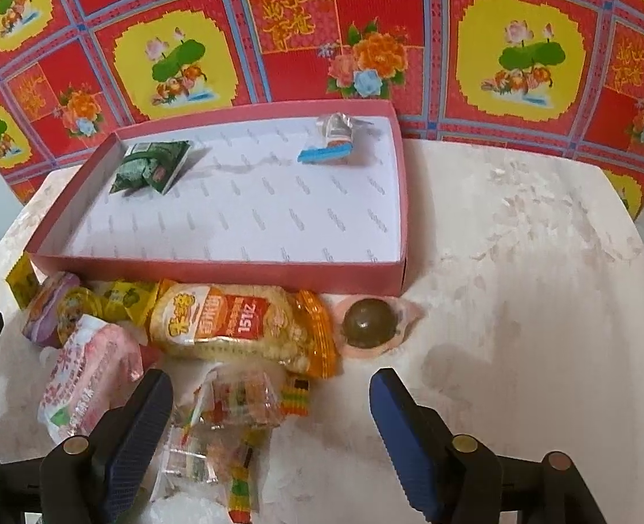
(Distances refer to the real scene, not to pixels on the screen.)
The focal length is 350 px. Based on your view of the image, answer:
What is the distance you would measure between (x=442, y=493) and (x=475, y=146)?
0.938 ft

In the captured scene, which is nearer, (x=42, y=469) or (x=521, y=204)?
(x=42, y=469)

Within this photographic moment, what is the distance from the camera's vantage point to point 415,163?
0.879 ft

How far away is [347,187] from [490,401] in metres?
0.17

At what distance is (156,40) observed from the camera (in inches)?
9.31

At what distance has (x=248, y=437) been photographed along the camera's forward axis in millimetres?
137

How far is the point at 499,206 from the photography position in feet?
0.75

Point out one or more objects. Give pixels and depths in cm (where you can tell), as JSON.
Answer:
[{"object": "clear wrapper", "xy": [370, 330]}, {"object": "blue strip", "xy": [330, 144], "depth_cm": 24.7}]

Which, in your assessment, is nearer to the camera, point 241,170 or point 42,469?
point 42,469

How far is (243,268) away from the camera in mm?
180

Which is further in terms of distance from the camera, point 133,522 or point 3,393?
point 3,393

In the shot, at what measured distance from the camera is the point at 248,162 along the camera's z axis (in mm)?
284

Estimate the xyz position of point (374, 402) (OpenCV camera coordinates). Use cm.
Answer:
(1.9, 4.6, 11.0)

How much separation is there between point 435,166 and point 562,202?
109 millimetres

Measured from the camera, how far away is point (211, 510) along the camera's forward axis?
5.02 inches

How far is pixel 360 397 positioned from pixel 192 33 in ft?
0.96

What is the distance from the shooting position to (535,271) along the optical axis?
0.631 ft

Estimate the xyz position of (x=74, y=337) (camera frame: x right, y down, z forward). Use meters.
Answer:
(-0.131, 0.040, 0.151)
